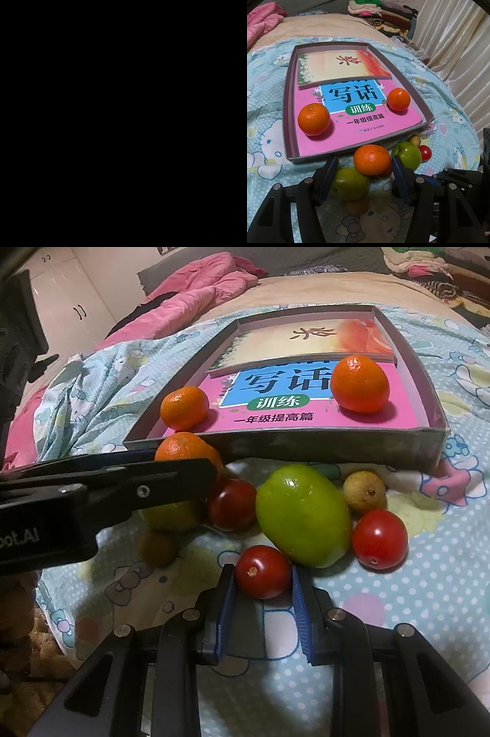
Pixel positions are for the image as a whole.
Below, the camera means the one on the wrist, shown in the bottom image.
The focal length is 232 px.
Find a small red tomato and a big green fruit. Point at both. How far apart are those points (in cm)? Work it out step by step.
Small red tomato: pixel (263, 571), depth: about 10.4 cm
Big green fruit: pixel (303, 514), depth: about 9.9 cm
Difference in the image plane: about 3.2 cm
Depth difference = 10.4 - 9.9 = 0.5 cm
Straight-line distance = sqrt(difference in the image plane^2 + depth difference^2) = sqrt(3.2^2 + 0.5^2) = 3.2 cm
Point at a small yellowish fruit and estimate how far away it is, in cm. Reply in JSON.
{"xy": [364, 492], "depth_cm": 10.6}
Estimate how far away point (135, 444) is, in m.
0.152
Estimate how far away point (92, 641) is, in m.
0.119
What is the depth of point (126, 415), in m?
0.256
